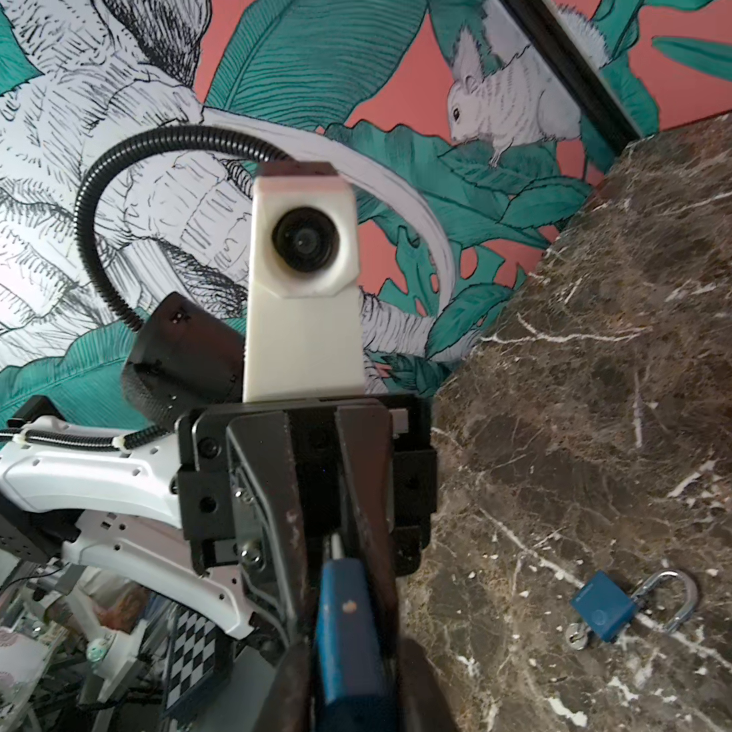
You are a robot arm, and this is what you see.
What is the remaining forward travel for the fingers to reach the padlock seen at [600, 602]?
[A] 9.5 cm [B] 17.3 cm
[B]
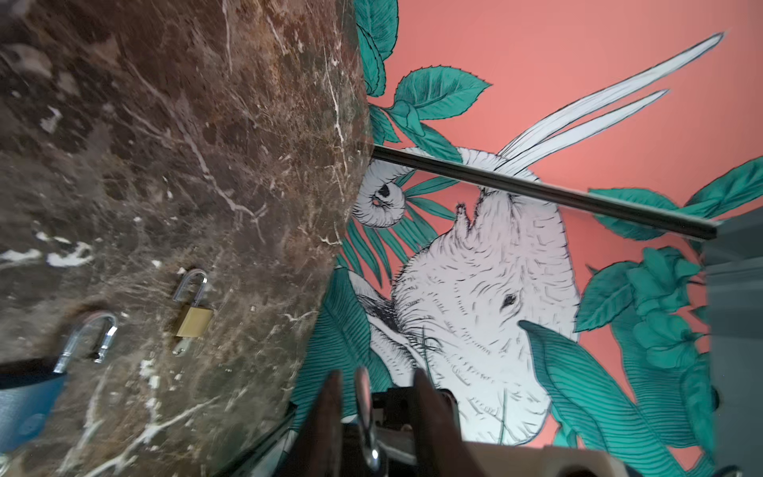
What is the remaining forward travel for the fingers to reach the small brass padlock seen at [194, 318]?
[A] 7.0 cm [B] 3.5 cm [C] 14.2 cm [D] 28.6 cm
[C]
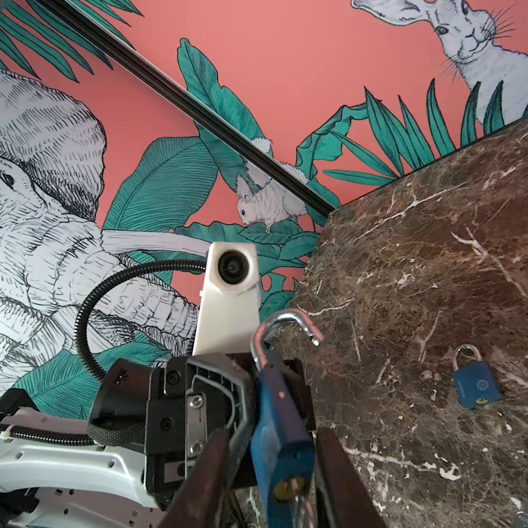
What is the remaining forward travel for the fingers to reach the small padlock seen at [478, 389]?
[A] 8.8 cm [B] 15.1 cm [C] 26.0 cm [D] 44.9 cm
[B]
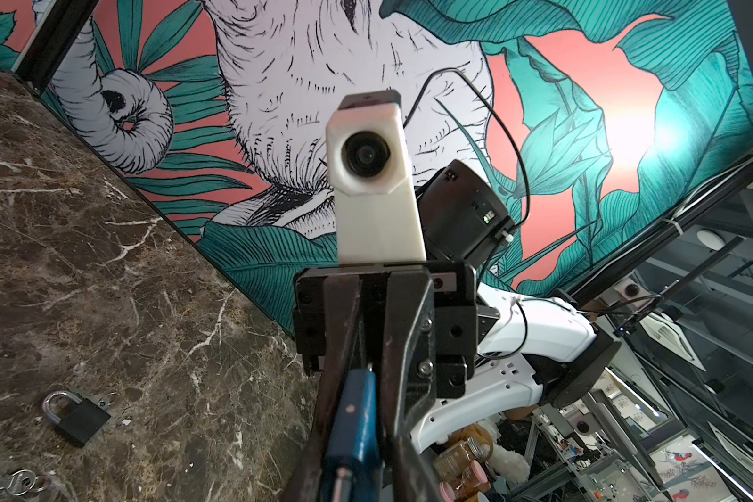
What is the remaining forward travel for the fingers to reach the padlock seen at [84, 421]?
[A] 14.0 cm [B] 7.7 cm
[A]
